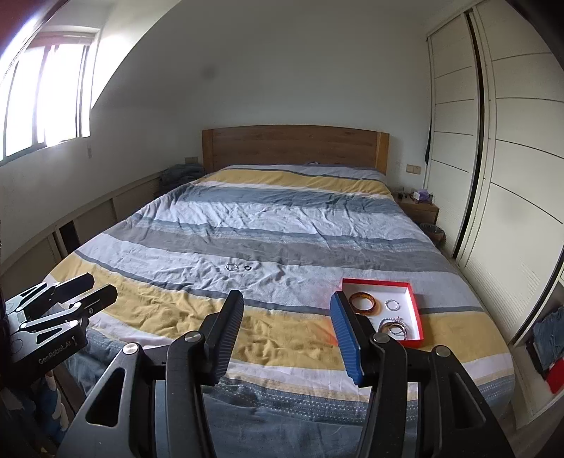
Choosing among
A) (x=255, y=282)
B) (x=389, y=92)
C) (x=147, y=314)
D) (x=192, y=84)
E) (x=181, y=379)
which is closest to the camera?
(x=181, y=379)

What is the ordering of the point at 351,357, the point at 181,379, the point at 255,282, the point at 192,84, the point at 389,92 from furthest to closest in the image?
the point at 192,84
the point at 389,92
the point at 255,282
the point at 351,357
the point at 181,379

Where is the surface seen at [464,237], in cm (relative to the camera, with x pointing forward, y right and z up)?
(127.8, 137.4, 1.9)

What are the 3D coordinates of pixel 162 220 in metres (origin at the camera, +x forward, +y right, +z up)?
(1.032, -0.673, 0.106)

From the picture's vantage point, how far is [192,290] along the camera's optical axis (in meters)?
0.58

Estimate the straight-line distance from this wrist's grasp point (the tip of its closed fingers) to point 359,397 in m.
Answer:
0.34

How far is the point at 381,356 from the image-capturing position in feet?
0.23

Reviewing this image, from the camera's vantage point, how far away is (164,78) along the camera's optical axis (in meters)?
1.57

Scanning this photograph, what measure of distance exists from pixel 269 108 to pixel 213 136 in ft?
2.08

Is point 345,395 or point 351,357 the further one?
point 345,395

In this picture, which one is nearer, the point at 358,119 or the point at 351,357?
the point at 351,357

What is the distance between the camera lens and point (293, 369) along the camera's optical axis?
38.1 cm

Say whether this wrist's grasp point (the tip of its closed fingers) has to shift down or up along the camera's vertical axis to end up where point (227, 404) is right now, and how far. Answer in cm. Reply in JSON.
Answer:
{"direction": "down", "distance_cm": 24.7}

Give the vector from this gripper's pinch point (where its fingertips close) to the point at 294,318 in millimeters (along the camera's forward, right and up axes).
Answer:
(380, 17, -155)

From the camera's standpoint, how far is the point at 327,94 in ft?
5.57

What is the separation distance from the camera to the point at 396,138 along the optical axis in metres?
1.78

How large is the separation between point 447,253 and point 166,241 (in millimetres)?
1983

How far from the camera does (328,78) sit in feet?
5.33

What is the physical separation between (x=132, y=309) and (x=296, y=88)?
6.951ft

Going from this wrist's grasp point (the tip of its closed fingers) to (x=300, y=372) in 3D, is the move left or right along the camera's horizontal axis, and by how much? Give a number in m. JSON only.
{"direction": "right", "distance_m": 0.025}

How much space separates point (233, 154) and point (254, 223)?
4.342 ft

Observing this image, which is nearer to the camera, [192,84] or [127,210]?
[127,210]

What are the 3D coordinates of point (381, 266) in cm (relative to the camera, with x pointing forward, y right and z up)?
(69.2, 32.2, -9.0)

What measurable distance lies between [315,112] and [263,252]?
5.410ft

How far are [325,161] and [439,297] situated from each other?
1674 mm

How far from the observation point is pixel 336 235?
90.7 centimetres

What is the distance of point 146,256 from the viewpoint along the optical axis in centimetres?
71.3
